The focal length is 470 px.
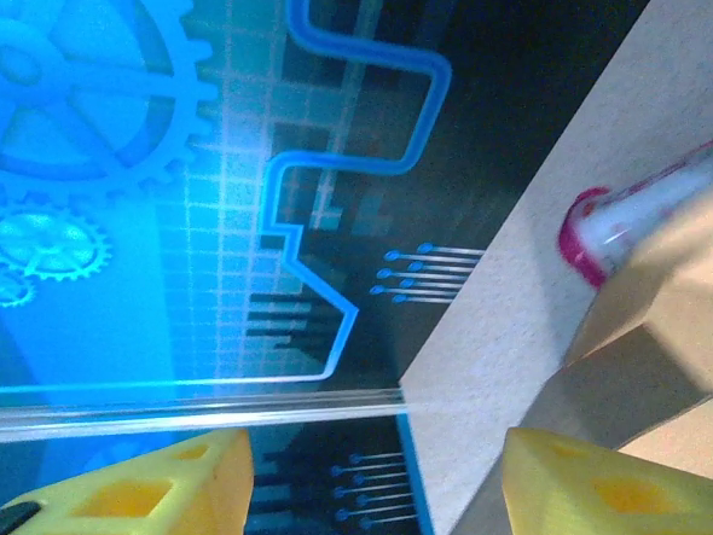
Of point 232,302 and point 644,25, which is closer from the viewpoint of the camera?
point 644,25

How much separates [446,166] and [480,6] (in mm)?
161

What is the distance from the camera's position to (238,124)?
0.43 meters

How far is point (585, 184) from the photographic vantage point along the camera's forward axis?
1.478 ft

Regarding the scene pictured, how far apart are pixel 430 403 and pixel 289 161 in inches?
18.70

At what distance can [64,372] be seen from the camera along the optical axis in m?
0.71

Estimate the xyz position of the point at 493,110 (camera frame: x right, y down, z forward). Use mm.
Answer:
(133, -152, 457)

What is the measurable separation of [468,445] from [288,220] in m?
0.40

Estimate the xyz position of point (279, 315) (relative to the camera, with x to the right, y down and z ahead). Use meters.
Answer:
(-0.109, 0.069, 0.678)

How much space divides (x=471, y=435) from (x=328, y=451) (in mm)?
318

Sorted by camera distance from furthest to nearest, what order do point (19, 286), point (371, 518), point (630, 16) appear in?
point (371, 518) > point (19, 286) > point (630, 16)

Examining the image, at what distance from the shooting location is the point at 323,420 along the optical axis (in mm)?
888

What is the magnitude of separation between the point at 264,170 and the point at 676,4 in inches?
14.83

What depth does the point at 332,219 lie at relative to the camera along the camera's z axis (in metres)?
0.54

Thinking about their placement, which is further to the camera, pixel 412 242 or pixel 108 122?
pixel 412 242

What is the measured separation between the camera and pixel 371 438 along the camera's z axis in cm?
88.7

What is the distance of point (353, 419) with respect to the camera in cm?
90.3

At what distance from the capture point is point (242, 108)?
16.60 inches

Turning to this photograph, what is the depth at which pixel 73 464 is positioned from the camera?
0.75 metres

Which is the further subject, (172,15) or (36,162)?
(36,162)

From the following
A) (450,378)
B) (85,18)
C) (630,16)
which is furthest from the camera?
(450,378)

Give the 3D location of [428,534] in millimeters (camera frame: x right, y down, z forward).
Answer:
(122, 451, 781)

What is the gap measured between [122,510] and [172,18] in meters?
0.38
